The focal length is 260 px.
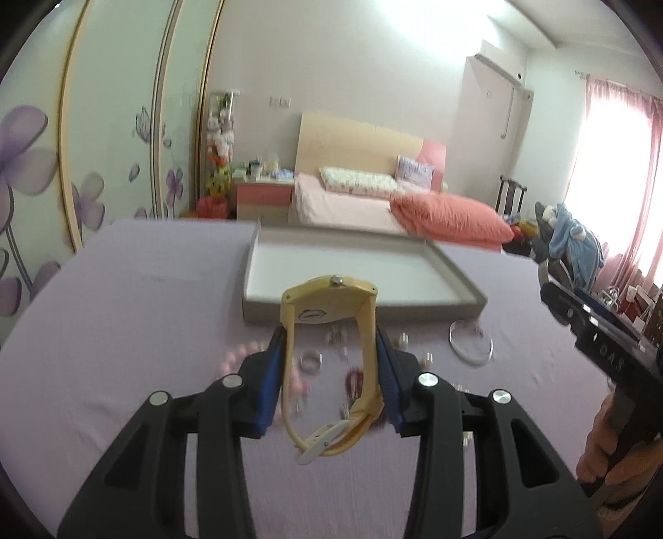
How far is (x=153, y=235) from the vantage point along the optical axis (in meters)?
0.380

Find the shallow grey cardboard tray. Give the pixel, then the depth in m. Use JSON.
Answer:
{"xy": [456, 277], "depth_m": 0.393}

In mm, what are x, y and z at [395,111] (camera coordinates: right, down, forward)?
(612, -1497, 2009)

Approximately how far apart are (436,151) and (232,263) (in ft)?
8.283

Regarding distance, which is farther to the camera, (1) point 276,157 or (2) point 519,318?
(1) point 276,157

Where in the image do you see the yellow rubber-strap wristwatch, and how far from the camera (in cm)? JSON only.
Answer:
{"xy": [329, 356], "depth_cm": 24.3}

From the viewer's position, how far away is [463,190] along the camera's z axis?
257.7cm

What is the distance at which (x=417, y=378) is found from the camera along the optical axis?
72mm

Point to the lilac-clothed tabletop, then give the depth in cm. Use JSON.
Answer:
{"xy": [123, 315], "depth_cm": 22.1}

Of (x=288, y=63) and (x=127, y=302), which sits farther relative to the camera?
(x=288, y=63)

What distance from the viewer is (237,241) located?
0.407m

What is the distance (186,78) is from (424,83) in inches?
82.79

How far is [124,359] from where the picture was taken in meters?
0.178

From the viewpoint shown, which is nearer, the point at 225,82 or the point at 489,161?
the point at 225,82

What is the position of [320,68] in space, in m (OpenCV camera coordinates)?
(-0.090, -1.750, 1.690)

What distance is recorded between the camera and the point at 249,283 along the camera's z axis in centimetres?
30.6

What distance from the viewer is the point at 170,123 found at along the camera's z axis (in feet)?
3.833

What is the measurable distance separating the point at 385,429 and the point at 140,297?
12.14 inches

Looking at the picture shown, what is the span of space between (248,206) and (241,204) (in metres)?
0.057

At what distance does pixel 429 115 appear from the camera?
2.069m
